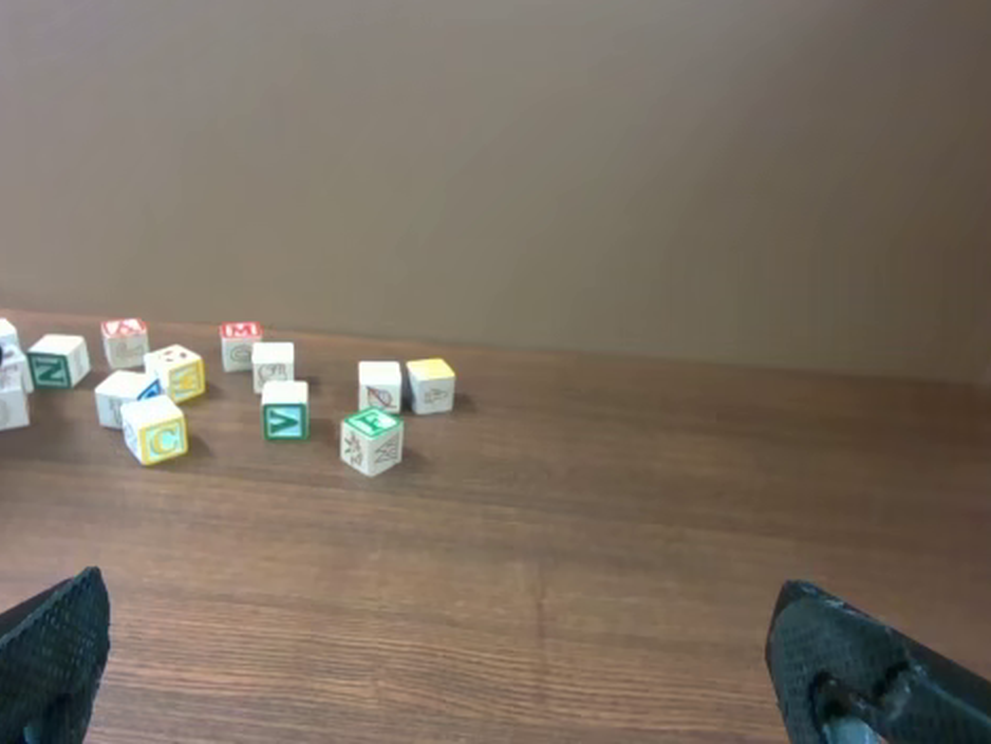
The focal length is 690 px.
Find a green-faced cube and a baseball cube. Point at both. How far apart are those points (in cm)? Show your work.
Green-faced cube: pixel (284, 394), depth ≈ 47.0 cm
Baseball cube: pixel (241, 332), depth ≈ 55.5 cm
Offset across the image ≈ 7.0 cm
Depth offset = 55.5 - 47.0 = 8.5 cm
Straight-line distance = √(offset across the image² + depth offset²) = √(7.0² + 8.5²) = 11.0 cm
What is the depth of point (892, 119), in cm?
55.2
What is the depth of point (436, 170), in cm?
57.7
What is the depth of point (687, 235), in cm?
59.7
